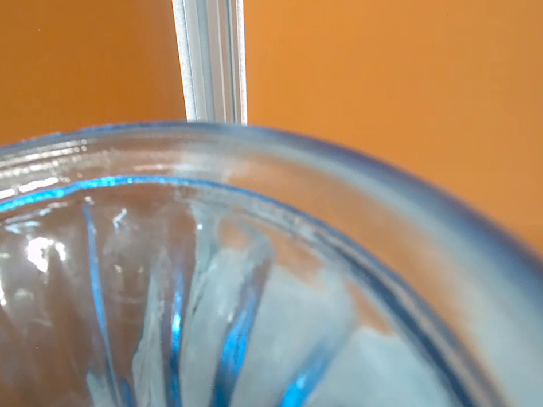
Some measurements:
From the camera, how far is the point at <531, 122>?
about 31.1 centimetres

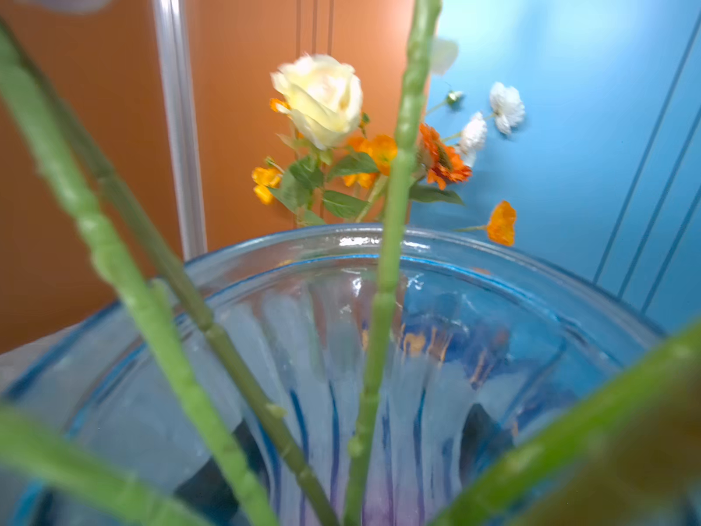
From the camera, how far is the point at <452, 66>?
about 46.2 centimetres

